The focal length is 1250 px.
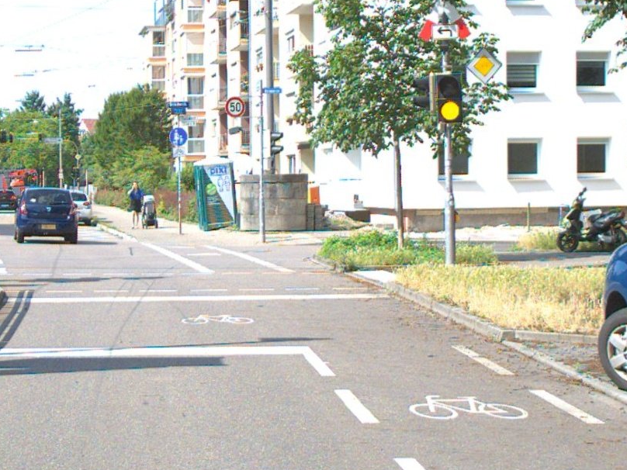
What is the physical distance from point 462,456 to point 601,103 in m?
37.5

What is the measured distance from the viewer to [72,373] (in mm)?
10063

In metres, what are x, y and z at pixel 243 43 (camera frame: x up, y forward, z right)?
(9.95, 68.18, -3.83)

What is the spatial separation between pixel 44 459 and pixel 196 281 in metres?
12.7

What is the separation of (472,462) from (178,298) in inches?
392

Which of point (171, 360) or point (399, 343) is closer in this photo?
point (171, 360)

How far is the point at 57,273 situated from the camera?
21.6 metres

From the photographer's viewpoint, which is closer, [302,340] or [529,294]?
[302,340]

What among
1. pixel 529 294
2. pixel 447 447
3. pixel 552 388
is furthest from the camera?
pixel 529 294

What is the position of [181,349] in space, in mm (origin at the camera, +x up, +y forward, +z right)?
(-1013, 11567, -1227)

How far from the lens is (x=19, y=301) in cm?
1620

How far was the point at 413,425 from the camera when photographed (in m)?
8.05

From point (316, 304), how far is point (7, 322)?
4026 millimetres

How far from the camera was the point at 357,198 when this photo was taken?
4920cm

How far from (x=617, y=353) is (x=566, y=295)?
5380 mm

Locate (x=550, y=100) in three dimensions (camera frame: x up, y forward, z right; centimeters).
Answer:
(431, 4275, 786)

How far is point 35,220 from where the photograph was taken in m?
33.6

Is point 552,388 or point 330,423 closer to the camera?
point 330,423

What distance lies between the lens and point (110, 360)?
1086cm

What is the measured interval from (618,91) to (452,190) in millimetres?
6435

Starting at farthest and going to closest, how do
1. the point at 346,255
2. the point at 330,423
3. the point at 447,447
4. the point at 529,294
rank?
1. the point at 346,255
2. the point at 529,294
3. the point at 330,423
4. the point at 447,447

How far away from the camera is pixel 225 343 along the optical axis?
39.6 ft

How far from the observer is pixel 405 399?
913 centimetres
